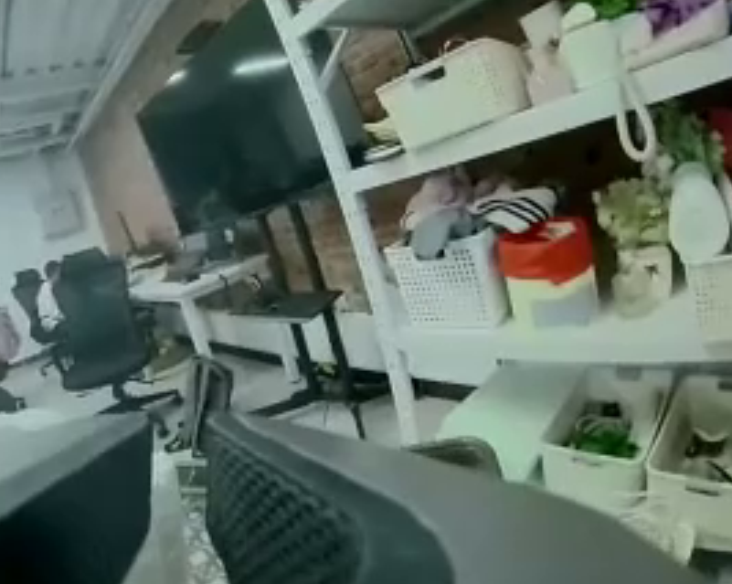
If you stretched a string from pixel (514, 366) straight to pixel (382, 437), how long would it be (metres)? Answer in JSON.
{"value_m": 0.64}
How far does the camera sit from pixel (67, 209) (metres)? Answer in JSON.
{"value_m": 3.67}
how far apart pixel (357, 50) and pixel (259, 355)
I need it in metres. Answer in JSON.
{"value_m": 1.97}
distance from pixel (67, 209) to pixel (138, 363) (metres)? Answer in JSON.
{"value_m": 3.02}
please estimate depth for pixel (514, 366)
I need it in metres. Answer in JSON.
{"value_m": 1.34}
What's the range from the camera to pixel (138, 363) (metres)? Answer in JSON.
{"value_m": 1.91}
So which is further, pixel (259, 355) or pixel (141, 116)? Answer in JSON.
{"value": "pixel (259, 355)"}
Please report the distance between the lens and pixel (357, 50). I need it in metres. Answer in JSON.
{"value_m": 1.52}
